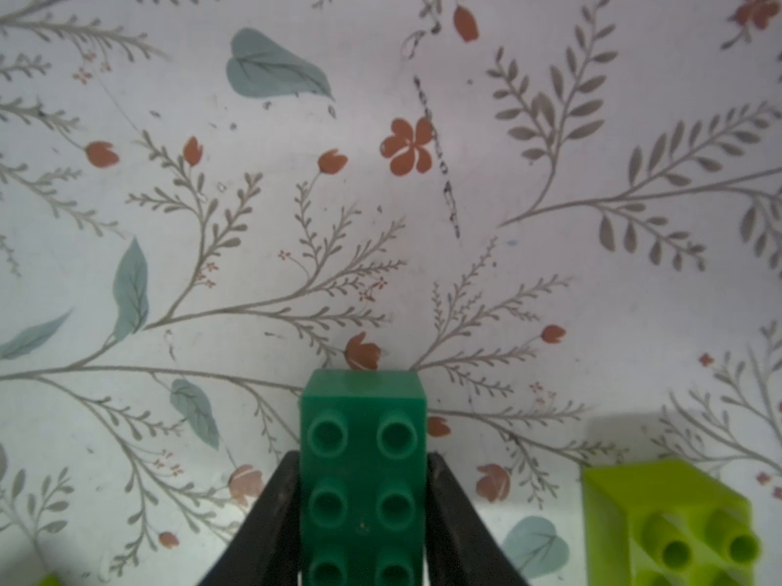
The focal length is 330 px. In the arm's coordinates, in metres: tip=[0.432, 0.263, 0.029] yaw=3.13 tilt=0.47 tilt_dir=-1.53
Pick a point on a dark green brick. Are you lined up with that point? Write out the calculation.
Dark green brick: at (363, 406)
Spot straight below the gripper: (366, 473)
Gap right in the picture ≈ 0.000 m
Gap up in the picture ≈ 0.023 m
Picture right, in the arm's axes = (cos(yaw), sin(yaw)) = (cos(3.13), sin(3.13)) = (-1.000, 0.012)
Picture up, in the arm's axes = (-sin(yaw), cos(yaw)) = (-0.012, -1.000)
Move = gap right * picture right + gap up * picture up = 0.000 * (-1.000, 0.012) + 0.023 * (-0.012, -1.000) = (0.000, -0.023) m
Target = tip + move = (0.432, 0.263) + (0.000, -0.023) = (0.432, 0.240) m
Length of the move = sqrt(0.000^2 + (-0.023)^2) = 0.023 m
Lined up (within 0.02 m)? 0.023 >= 0.02, so no
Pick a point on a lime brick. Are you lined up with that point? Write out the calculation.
Lime brick: at (669, 528)
Spot straight below the gripper: (366, 473)
Gap right in the picture ≈ 0.077 m
Gap up in the picture ≈ -0.006 m
Picture right, in the arm's axes = (cos(yaw), sin(yaw)) = (cos(3.13), sin(3.13)) = (-1.000, 0.012)
Picture up, in the arm's axes = (-sin(yaw), cos(yaw)) = (-0.012, -1.000)
Move = gap right * picture right + gap up * picture up = 0.077 * (-1.000, 0.012) + (-0.006) * (-0.012, -1.000) = (-0.077, 0.007) m
Target = tip + move = (0.432, 0.263) + (-0.077, 0.007) = (0.355, 0.270) m
Length of the move = sqrt((-0.077)^2 + 0.007^2) = 0.077 m
Lined up (within 0.02 m)? 0.077 >= 0.02, so no
